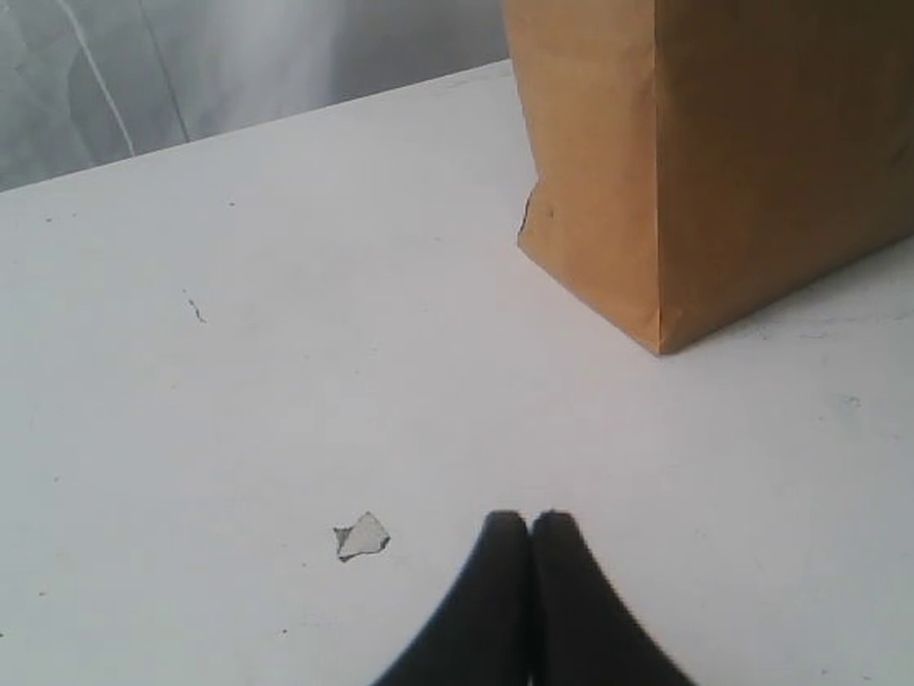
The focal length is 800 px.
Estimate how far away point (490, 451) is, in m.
0.35
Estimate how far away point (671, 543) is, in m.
0.31
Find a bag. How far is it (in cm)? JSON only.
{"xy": [735, 147], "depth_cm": 35.2}
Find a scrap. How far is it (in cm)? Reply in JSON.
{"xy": [361, 536], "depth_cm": 32.1}
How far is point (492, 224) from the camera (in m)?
0.53
